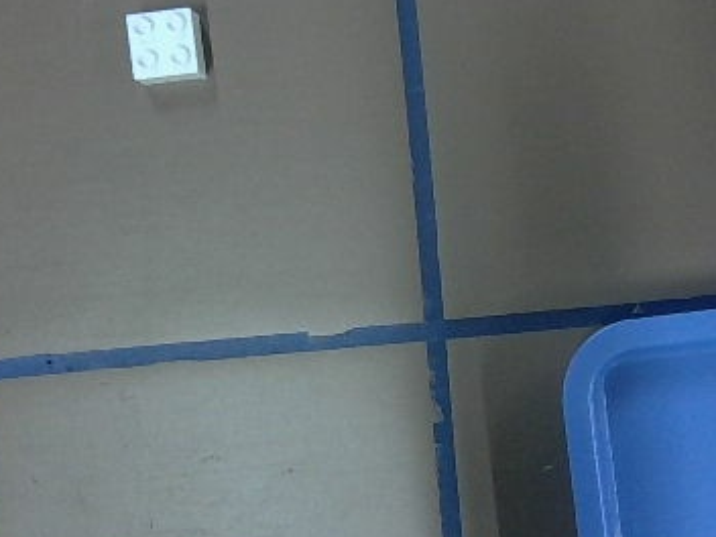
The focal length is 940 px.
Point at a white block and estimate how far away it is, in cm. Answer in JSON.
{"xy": [163, 37], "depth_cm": 45.5}
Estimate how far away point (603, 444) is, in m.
0.46
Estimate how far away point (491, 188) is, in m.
0.47
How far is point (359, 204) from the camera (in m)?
0.47
